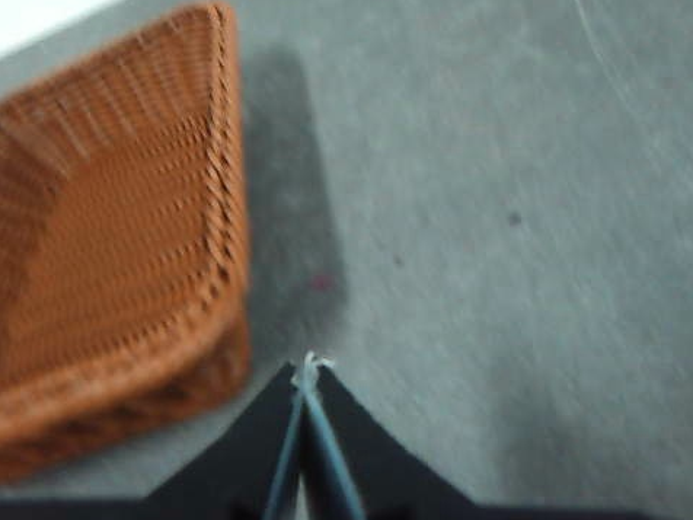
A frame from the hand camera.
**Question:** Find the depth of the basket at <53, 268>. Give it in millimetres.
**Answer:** 375 mm

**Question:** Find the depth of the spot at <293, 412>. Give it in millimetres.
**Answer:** 103 mm

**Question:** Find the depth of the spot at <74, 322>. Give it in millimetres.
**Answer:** 335 mm

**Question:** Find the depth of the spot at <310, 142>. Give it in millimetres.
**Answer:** 386 mm

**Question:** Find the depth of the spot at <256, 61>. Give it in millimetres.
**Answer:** 483 mm

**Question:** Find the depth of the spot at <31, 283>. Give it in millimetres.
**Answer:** 373 mm

